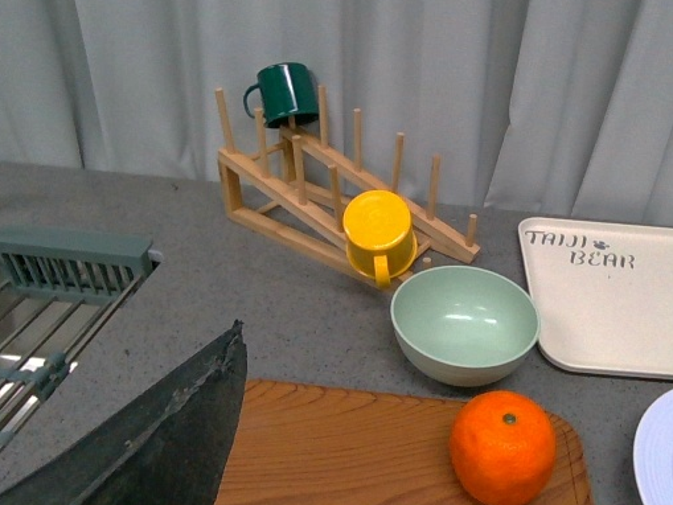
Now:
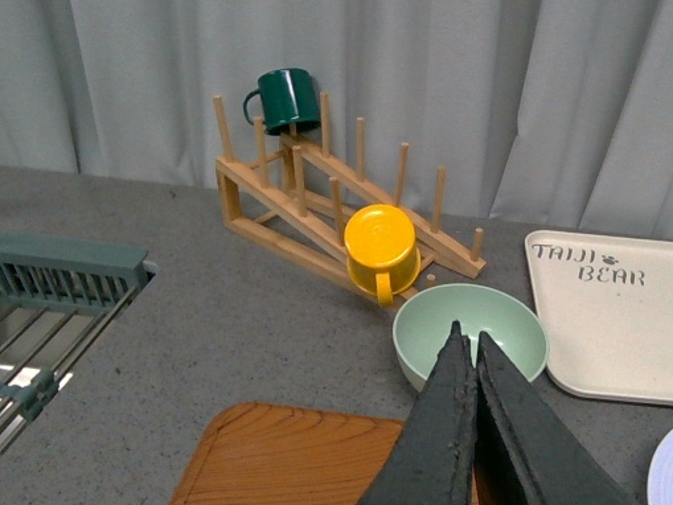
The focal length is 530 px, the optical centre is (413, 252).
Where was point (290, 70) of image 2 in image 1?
[288, 65]
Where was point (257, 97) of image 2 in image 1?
[256, 90]
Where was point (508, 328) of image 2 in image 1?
[501, 308]
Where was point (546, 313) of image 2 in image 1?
[539, 294]
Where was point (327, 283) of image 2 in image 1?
[327, 269]
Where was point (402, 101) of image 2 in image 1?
[398, 93]
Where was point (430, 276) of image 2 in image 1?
[426, 259]
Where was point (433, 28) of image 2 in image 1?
[426, 22]
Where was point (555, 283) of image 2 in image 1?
[548, 267]
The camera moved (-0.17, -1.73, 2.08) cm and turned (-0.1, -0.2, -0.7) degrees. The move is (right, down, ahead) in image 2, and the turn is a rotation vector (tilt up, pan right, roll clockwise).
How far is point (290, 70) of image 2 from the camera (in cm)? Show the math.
Same point in image 1: (288, 65)
Lens distortion: small
Corrected for the turn = (288, 65) rotated by (0.1, 0.2, 0.7) degrees = (292, 63)
Disparity in y = 63 - 70 = -7 px, too small to triangulate
Estimated depth: about 65.6 cm
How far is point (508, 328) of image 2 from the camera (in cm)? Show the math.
Same point in image 1: (501, 308)
Lens distortion: small
Corrected for the turn = (501, 308) rotated by (0.1, 0.2, 0.7) degrees = (502, 308)
Disparity in y = 308 - 328 = -20 px
Pixels from centre = 308 - 252 = 56 px
Depth = (focal length * move down - pixels from centre * move ahead) / disparity = (530 * (-1.73) - 56 * 2.08) / (-20) = (-916.9 - 116.48) / (-20) = -1033.38 / (-20) = 51.7 cm
